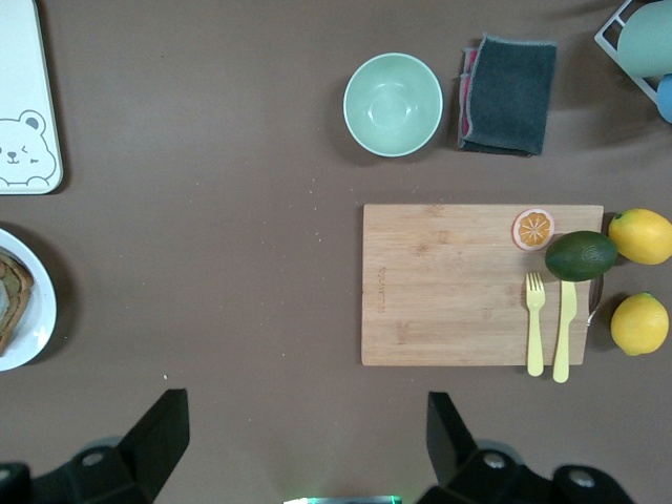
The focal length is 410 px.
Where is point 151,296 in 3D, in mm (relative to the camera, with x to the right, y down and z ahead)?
(-277, 63, 599)

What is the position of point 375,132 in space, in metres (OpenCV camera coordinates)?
(0.048, -0.158, 0.530)

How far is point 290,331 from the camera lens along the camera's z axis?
0.606 m

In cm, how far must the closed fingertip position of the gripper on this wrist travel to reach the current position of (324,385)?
48.2

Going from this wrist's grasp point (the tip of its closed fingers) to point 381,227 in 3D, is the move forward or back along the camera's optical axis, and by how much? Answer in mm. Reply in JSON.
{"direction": "forward", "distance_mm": 395}

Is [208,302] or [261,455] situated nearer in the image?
[208,302]

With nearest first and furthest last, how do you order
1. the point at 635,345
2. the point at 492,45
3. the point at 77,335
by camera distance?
1. the point at 492,45
2. the point at 635,345
3. the point at 77,335

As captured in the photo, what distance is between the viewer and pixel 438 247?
563 millimetres

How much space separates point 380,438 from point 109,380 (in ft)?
1.423

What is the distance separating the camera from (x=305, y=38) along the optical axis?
523 millimetres

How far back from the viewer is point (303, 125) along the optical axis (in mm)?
546

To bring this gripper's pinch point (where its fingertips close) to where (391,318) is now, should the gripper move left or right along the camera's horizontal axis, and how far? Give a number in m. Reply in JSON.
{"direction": "right", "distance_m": 0.086}

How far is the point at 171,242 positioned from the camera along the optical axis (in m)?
0.581

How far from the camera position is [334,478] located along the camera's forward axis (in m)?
0.659

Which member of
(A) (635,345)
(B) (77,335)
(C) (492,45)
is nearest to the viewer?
(C) (492,45)

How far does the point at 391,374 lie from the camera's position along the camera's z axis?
61.8cm

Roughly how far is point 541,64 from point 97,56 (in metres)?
0.577

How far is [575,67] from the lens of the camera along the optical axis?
526 mm

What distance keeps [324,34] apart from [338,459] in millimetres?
629

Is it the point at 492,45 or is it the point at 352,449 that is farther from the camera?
the point at 352,449

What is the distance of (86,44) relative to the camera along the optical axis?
527 mm

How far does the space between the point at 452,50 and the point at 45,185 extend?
1.909 feet

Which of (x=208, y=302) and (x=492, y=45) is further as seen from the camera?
(x=208, y=302)

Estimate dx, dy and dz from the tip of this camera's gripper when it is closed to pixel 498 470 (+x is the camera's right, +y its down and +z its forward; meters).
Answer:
(0.050, -0.006, -0.064)

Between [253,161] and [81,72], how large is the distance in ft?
0.832

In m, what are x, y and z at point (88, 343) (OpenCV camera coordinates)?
(-0.382, 0.138, 0.616)

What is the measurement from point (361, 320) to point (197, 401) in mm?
289
